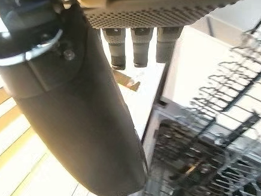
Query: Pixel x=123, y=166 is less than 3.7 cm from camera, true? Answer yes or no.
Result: no
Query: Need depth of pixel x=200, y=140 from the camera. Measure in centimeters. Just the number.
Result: 56.2
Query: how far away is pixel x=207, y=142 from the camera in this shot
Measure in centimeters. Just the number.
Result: 55.9
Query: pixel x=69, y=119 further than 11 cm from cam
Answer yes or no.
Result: no
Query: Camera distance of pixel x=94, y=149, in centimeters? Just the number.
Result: 6.9
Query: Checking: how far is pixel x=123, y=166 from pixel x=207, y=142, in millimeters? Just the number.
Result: 548
